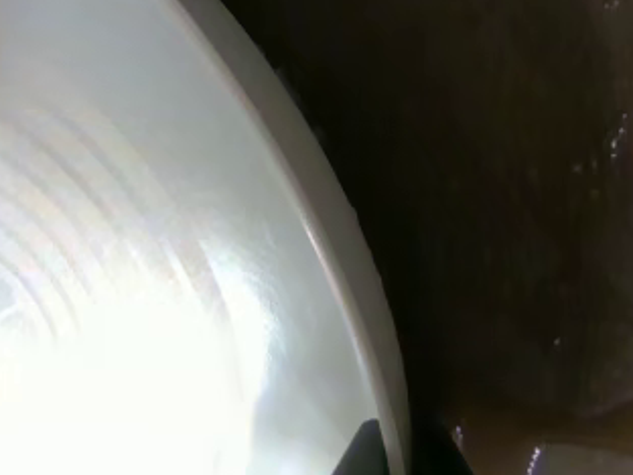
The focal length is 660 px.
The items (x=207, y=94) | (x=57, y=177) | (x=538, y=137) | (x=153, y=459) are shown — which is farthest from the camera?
(x=153, y=459)

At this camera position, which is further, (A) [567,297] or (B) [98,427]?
(B) [98,427]

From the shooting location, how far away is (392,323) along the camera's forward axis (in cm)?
9.1

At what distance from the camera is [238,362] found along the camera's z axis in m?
0.113

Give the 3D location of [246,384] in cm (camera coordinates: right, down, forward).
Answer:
(-1.1, 2.5, 11.4)

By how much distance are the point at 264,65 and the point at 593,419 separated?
0.063 meters

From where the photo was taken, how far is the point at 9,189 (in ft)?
0.412

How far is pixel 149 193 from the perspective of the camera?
10.8 centimetres

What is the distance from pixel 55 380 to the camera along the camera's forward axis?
0.144 metres

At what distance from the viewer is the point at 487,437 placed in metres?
0.092

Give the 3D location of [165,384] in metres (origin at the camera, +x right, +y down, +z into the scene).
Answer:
(-0.027, 0.027, 0.126)

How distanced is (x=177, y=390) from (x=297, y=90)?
0.065m

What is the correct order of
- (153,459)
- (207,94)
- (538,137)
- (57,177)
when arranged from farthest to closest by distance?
1. (153,459)
2. (57,177)
3. (207,94)
4. (538,137)

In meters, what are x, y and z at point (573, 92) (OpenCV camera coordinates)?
(0.028, -0.016, 0.068)

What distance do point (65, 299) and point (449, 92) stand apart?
0.088 metres

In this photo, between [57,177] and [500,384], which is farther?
[57,177]

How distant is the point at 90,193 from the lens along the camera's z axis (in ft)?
0.377

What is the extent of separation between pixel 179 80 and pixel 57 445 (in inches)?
3.83

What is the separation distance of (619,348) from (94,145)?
0.277 feet

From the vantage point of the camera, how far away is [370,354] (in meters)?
0.088

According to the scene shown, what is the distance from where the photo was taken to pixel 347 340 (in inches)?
3.85

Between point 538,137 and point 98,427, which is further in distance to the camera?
point 98,427

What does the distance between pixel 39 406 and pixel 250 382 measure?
6.3 centimetres
